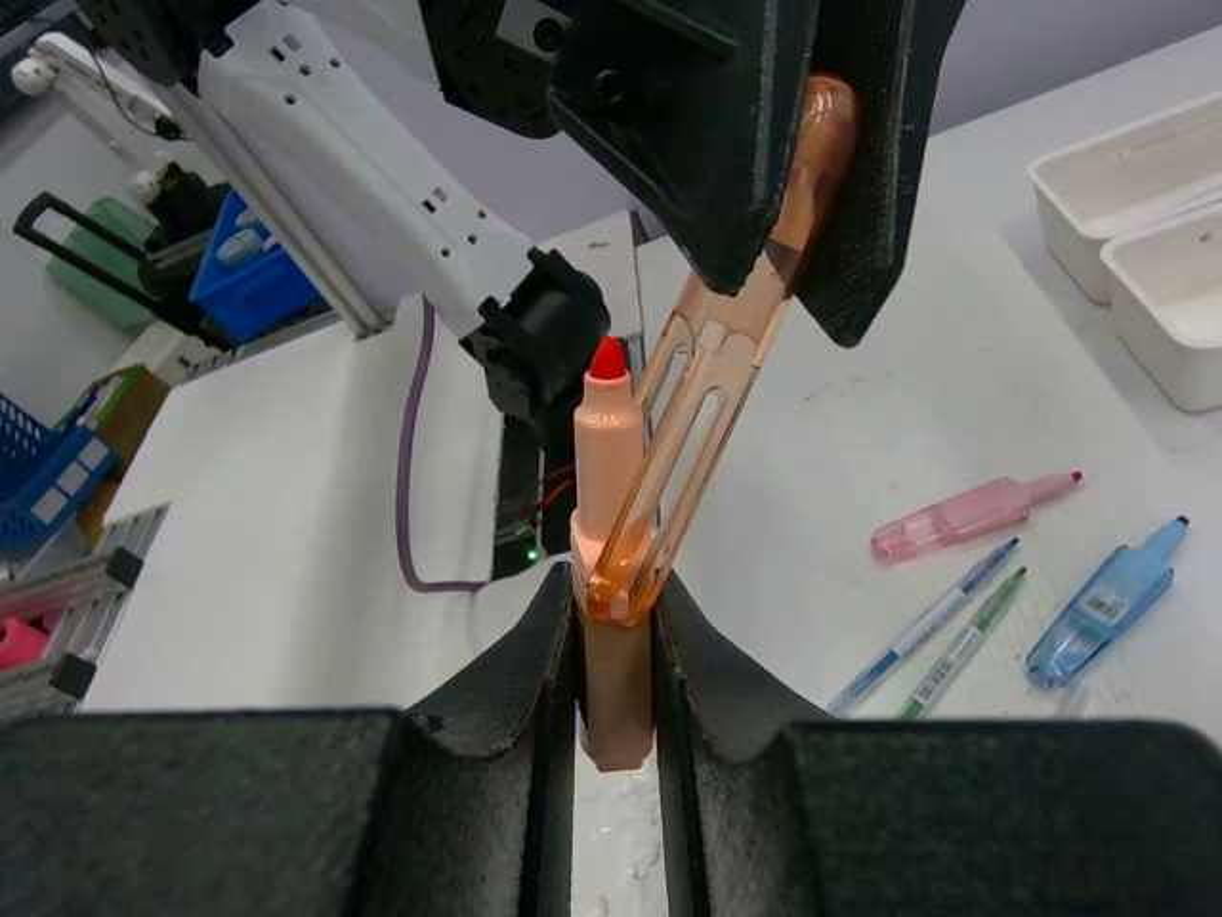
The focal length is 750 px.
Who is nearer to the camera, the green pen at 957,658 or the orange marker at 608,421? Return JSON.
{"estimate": "orange marker"}
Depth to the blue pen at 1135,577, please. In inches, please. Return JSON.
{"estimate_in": 13.9}
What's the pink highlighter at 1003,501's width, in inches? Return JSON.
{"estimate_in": 1.0}
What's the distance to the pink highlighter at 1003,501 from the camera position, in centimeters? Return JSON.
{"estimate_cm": 40.5}
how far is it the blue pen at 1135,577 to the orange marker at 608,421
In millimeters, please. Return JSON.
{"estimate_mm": 349}
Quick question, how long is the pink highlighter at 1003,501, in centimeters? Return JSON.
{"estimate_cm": 11.7}
